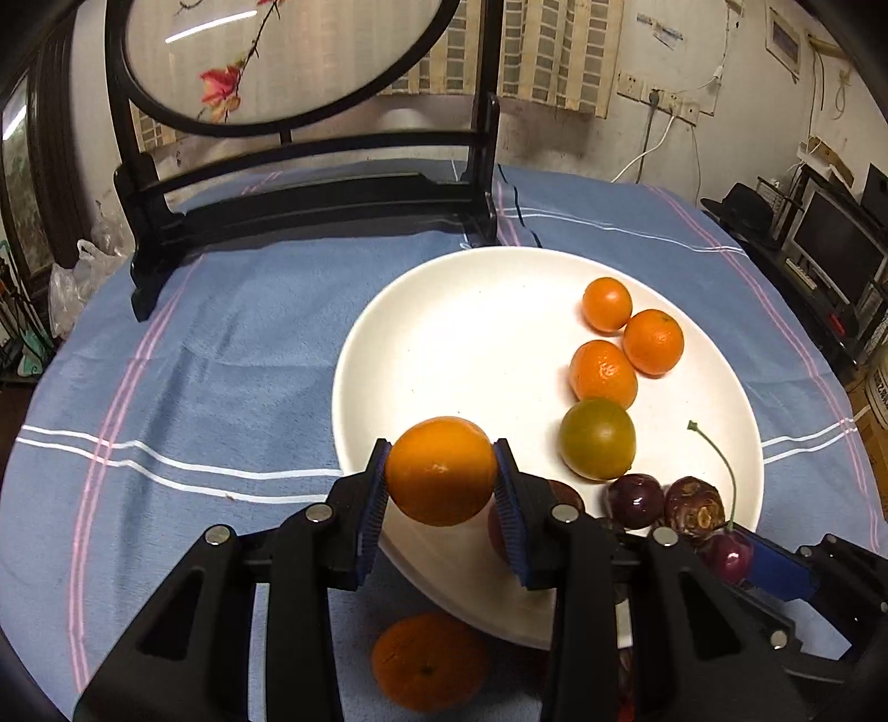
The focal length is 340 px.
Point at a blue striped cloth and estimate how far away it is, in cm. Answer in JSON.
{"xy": [221, 361], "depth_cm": 20.1}
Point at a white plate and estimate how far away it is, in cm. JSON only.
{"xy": [444, 311], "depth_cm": 21.6}
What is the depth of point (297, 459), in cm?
16.1
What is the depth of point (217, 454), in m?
0.158
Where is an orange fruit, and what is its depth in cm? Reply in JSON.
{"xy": [441, 471], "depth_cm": 9.4}
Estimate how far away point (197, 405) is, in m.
0.176
